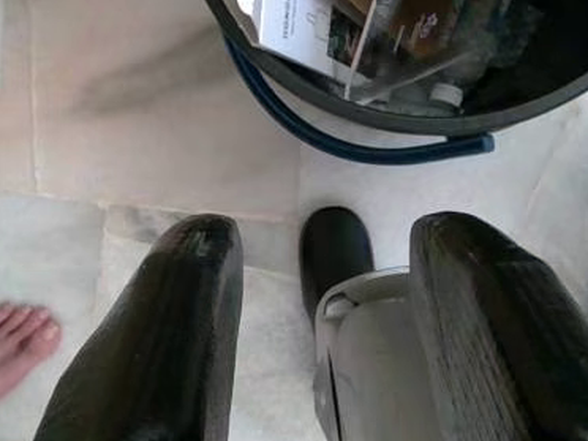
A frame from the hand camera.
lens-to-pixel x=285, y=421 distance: 25.0in
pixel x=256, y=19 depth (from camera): 13.3in
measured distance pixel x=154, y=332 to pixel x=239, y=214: 22.4in
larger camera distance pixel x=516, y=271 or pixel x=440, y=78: pixel x=440, y=78
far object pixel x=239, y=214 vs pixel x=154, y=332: pixel x=239, y=214
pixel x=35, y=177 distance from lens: 25.4in
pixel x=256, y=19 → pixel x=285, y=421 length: 16.7in
